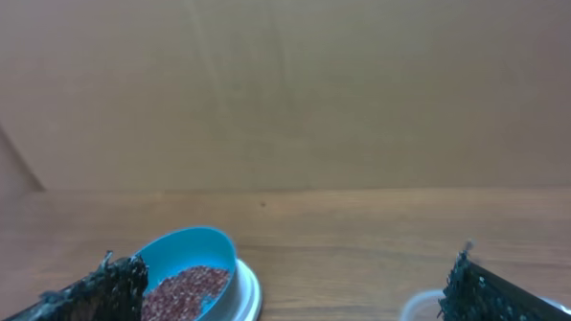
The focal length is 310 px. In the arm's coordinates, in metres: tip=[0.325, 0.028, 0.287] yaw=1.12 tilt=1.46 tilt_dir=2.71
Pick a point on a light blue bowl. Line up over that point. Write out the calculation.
Light blue bowl: pixel (194, 246)
Spot straight below the gripper: below the image
Gap right in the image ~ -0.203 m
Gap up in the image ~ 0.258 m
Image right, in the arm's axes = (cos(yaw), sin(yaw)) = (cos(1.12), sin(1.12)) = (0.436, 0.900)
Image up, in the arm's axes = (-sin(yaw), cos(yaw)) = (-0.900, 0.436)
Move = gap right * image right + gap up * image up = -0.203 * (0.436, 0.900) + 0.258 * (-0.900, 0.436) = (-0.321, -0.070) m
Target = tip + move = (0.325, 0.028) + (-0.321, -0.070) = (0.004, -0.042) m
Length of the move = sqrt((-0.321)**2 + (-0.070)**2) = 0.329 m
Lined up before moving (within 0.02 m)? 0.329 >= 0.02, so no
